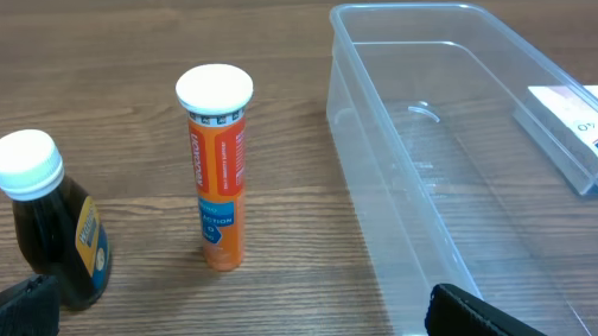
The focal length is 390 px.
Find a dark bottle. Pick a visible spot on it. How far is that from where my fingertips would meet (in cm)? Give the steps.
Where the fingertips would meet: at (239, 298), depth: about 9.5 cm
Dark bottle: at (63, 239), depth: about 19.6 cm
Forward = object depth - fingertip depth = 19.6 - 9.5 = 10.1 cm
Right of the fingertips: about -9.1 cm
Down from the fingertips: about 0.6 cm
Straight-line distance = sqrt(forward^2 + right^2 + down^2) = sqrt(10.1^2 + (-9.1)^2 + 0.6^2) = 13.6 cm
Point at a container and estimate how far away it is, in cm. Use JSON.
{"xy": [479, 223], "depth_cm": 28.2}
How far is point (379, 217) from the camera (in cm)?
24.0
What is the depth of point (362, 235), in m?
0.276
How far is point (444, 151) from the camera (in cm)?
33.9
